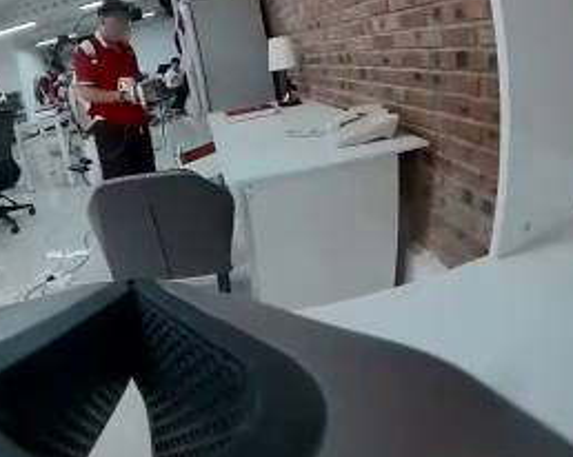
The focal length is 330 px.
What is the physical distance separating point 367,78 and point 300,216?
653mm

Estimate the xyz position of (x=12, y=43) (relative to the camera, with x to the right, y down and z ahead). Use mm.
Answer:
(-3048, -2043, 2544)

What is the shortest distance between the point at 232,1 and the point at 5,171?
7.901 feet

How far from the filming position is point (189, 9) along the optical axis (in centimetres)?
196.8

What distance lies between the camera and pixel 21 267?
1.808 m

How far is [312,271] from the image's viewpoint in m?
1.203

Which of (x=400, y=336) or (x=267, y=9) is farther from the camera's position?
(x=267, y=9)

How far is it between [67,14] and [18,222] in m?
2.505

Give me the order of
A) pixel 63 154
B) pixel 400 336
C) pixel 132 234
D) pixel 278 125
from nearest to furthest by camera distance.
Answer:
pixel 400 336
pixel 132 234
pixel 278 125
pixel 63 154

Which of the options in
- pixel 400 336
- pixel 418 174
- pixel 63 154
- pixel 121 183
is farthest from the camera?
pixel 63 154

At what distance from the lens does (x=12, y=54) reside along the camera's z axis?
260.0 cm

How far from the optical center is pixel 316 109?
1.691m

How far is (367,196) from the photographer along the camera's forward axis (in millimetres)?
1116

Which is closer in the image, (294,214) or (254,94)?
(294,214)

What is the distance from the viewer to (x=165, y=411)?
3.99 inches

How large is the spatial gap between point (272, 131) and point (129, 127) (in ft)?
2.813

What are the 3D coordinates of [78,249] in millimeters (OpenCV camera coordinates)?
(-1365, 220, 2051)

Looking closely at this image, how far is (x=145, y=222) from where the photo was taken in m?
0.901

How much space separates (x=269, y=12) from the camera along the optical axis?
2.170 meters

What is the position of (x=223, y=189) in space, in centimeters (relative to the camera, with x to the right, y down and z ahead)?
(-16.9, -10.3, 93.7)

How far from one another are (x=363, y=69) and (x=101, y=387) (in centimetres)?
144.8

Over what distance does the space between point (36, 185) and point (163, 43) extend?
2294 millimetres

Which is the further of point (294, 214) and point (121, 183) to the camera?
point (294, 214)
